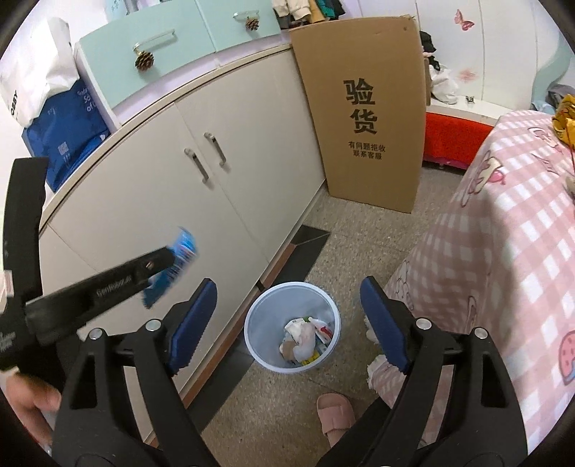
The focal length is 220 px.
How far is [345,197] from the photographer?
1.09m

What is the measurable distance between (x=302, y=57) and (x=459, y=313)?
33.00 inches

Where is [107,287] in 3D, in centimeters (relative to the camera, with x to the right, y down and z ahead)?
(-8.9, 3.3, 7.8)

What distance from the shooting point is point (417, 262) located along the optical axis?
0.750 feet

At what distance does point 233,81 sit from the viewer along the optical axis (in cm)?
51.2

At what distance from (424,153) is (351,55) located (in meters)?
0.74

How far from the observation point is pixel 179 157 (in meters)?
0.46

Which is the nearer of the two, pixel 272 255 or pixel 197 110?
pixel 197 110

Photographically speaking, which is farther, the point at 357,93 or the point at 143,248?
the point at 357,93

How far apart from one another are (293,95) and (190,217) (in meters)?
0.58

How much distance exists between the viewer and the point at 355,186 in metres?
1.00

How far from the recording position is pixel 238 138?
0.59m

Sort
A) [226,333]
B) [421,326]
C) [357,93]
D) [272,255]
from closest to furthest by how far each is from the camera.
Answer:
[421,326] < [357,93] < [226,333] < [272,255]

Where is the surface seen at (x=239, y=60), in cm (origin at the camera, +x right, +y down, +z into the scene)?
(-14.0, -45.9, 50.2)

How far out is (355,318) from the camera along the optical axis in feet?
2.32

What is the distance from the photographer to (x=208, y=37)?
18.51 inches

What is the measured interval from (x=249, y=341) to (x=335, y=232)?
2.076ft

